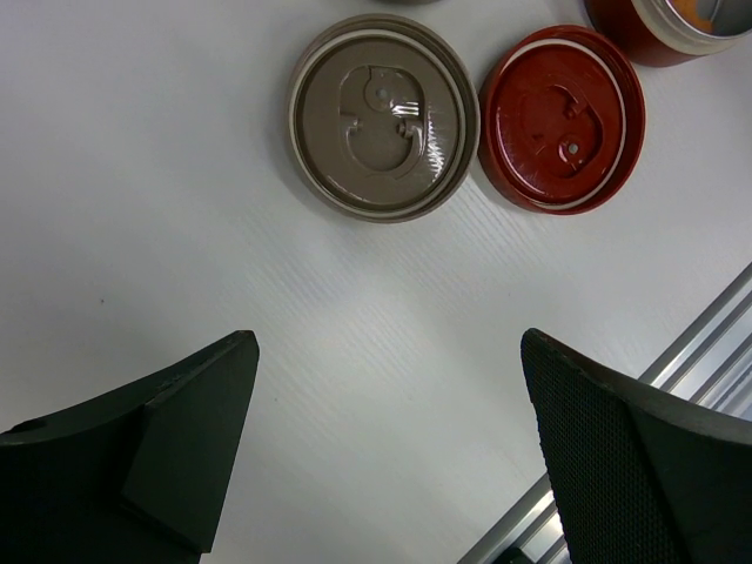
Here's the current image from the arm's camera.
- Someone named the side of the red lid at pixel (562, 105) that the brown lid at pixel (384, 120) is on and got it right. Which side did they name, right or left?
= left
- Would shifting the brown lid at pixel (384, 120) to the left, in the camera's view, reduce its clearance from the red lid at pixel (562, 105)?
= no
